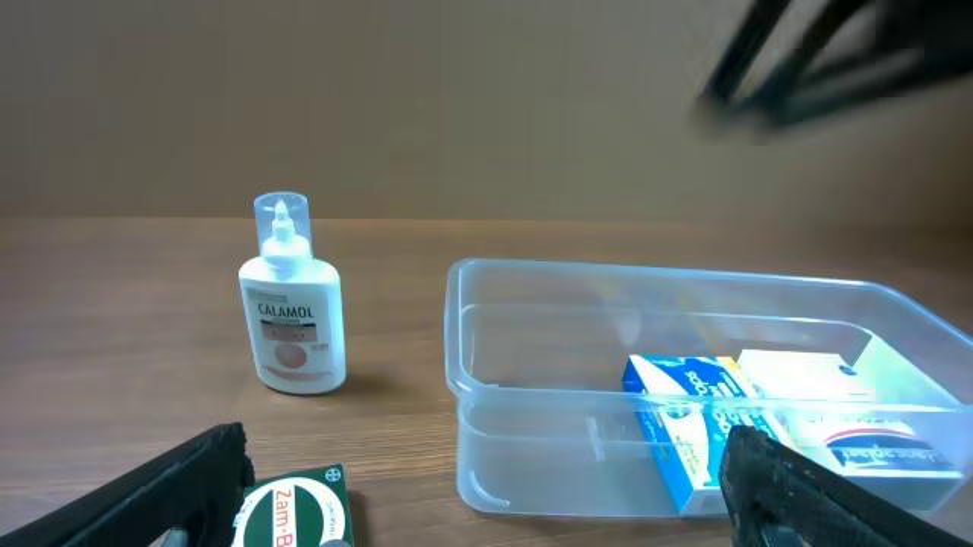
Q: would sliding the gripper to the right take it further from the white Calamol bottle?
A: Yes.
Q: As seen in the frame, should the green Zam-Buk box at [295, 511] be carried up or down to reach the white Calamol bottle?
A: up
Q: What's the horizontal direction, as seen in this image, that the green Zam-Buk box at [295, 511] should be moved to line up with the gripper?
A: right
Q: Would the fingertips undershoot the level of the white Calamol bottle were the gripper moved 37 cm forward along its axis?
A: No.
